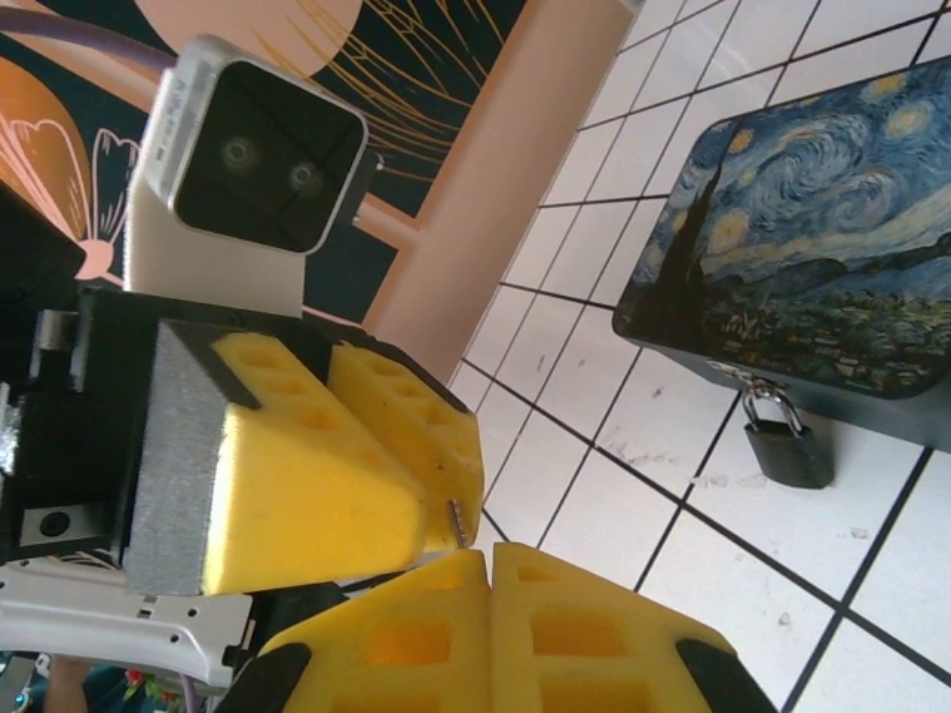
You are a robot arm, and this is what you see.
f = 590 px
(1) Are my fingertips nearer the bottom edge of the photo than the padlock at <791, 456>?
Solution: yes
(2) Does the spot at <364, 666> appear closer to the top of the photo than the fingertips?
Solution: no
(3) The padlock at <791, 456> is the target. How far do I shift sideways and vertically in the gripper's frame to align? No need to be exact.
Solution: 14 centimeters right, then 8 centimeters down
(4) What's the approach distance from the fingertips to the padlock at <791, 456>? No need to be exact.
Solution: 14 centimeters
